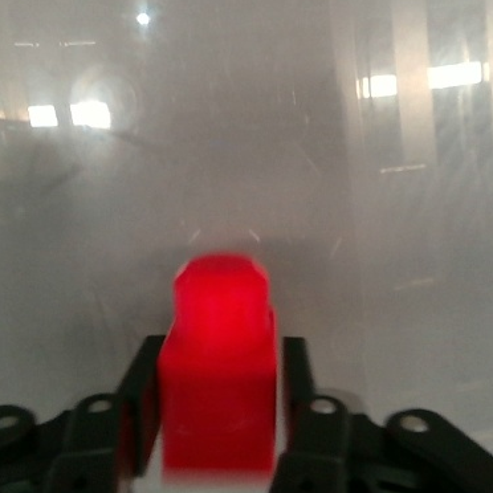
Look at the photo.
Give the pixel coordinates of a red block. (x=219, y=320)
